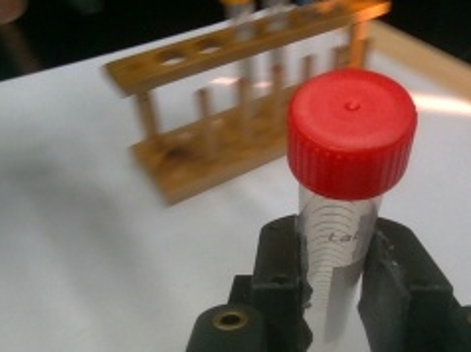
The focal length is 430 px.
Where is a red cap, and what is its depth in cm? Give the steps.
Pixel: (353, 109)
Opposite edges: (352, 70), (352, 198)
Size in the image = 198 − 70 = 128 px
Real size ≈ 1.7 cm
Depth = focal length × real size ÷ size in the image = 430 × 1.7 ÷ 128 = 5.7 cm
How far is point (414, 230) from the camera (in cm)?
30.5
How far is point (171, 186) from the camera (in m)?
0.313
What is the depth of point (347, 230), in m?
0.073
